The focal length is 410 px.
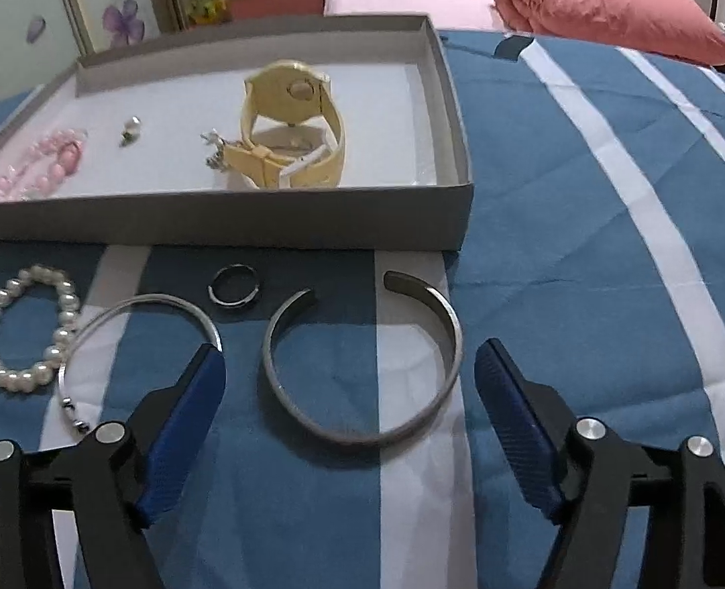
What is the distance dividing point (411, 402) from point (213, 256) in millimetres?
101

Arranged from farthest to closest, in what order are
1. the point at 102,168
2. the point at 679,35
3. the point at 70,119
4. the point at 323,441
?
the point at 679,35 → the point at 70,119 → the point at 102,168 → the point at 323,441

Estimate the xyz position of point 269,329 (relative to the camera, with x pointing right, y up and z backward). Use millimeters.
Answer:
(-31, -12, -139)

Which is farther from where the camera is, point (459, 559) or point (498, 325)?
point (498, 325)

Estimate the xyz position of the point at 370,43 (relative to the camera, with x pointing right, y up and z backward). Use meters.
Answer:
(0.007, 0.184, -0.267)

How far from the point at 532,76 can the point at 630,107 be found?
80 mm

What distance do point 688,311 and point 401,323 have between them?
0.421 feet

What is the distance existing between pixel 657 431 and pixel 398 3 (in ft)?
4.855

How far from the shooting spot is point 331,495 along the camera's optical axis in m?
0.115

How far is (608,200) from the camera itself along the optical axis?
0.179 metres

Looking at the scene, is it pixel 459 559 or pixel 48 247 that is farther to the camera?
pixel 48 247

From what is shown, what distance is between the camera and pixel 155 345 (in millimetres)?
146

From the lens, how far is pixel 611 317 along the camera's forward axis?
0.143 m

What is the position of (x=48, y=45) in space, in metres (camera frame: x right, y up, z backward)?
(-1.064, 0.790, -0.897)

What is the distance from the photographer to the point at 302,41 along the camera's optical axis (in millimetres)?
270

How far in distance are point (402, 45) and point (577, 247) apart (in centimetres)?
20.2

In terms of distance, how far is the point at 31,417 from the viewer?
125 mm

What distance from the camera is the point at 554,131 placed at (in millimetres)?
214

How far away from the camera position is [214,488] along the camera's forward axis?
0.116 metres

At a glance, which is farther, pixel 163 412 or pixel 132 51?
pixel 132 51

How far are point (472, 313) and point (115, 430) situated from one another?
0.121 metres

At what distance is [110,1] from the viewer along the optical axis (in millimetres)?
1139

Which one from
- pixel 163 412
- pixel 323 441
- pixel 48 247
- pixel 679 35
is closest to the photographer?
pixel 163 412
